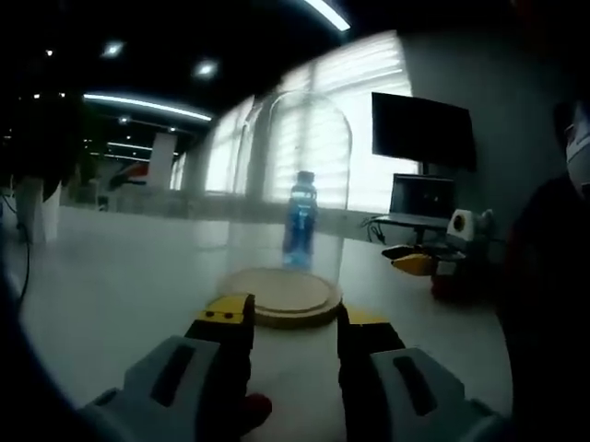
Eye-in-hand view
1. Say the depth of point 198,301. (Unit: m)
0.213 metres, roughly.
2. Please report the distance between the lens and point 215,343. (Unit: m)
It's about 0.061 metres away.
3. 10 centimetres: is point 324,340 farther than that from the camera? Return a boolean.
True
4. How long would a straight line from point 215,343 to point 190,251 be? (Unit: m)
0.460 metres or so.
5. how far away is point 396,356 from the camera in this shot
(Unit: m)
Estimated at 0.053 metres.
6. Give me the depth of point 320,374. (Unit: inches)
Its depth is about 4.7 inches.
